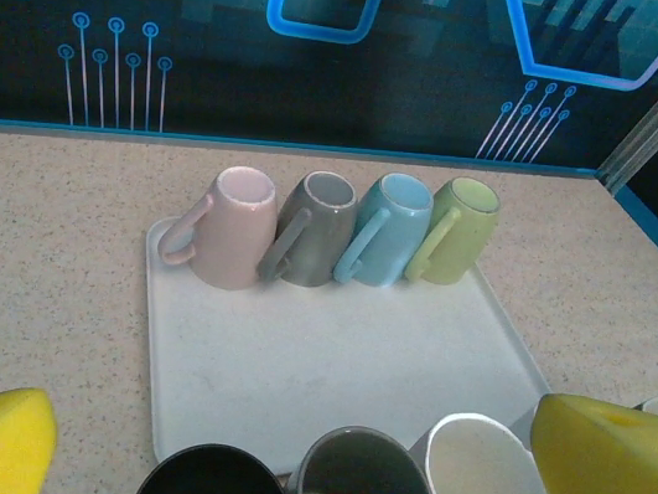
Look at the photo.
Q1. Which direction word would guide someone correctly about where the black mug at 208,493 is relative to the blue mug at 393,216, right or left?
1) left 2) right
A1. 1)

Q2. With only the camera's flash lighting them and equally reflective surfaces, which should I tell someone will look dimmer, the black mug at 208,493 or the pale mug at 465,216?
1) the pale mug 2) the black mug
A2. 1)

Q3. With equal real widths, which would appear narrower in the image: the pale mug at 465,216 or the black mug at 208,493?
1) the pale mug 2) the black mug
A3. 1)

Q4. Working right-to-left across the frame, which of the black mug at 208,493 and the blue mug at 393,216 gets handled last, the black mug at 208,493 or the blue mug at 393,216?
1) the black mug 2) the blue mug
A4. 1)

